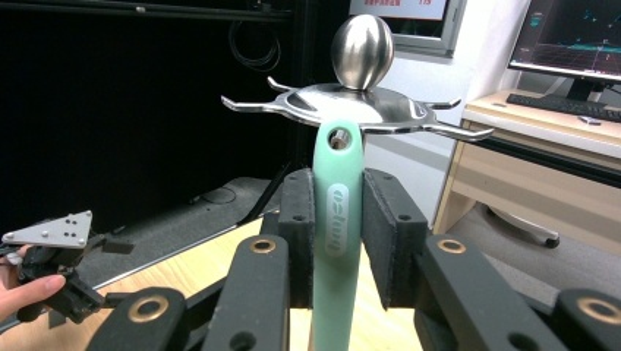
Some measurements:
- I wonder if the desk at (541, 138) is further away from the camera than the handle at (337, 182). Write 1 for yes and 0 for no.
= 1
- Determine whether the spot at pixel (419, 51) or the spot at pixel (592, 139) is closer to the camera.
= spot at pixel (592, 139)
- Q: distance between the handle at (337, 182) and the desk at (541, 138) in feet?
= 4.5
- what's the real distance the spot at pixel (489, 19) to the spot at pixel (428, 127)
Use feet.
= 4.4
- From the camera, how far is the spot at pixel (428, 127) in feet?
= 0.5
- Next: the spot at pixel (489, 19) or the spot at pixel (510, 60), which is closer to the camera?
= spot at pixel (489, 19)
- Does the spot at pixel (454, 28) appear deeper in the image than the spot at pixel (400, 84)? Write 1 for yes and 0 for no.
= 0
